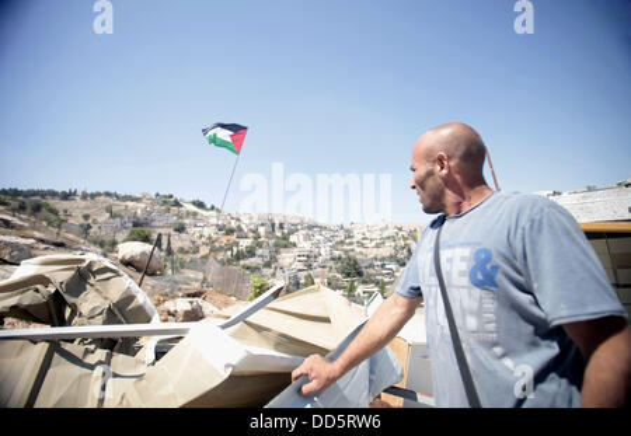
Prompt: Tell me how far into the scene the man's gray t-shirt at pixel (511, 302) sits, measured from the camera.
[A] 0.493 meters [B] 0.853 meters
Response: B

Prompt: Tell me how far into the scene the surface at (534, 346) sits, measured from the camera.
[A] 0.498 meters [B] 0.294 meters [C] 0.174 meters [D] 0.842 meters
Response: D

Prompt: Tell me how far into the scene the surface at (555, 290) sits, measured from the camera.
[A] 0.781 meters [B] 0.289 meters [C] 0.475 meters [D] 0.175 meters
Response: A

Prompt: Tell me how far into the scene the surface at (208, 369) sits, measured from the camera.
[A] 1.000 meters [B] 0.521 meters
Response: A

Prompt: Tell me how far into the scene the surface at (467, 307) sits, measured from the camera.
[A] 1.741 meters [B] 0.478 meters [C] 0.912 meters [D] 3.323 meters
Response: C

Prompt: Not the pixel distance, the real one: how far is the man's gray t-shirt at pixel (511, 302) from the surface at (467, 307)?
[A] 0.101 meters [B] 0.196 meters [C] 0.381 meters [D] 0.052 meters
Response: A

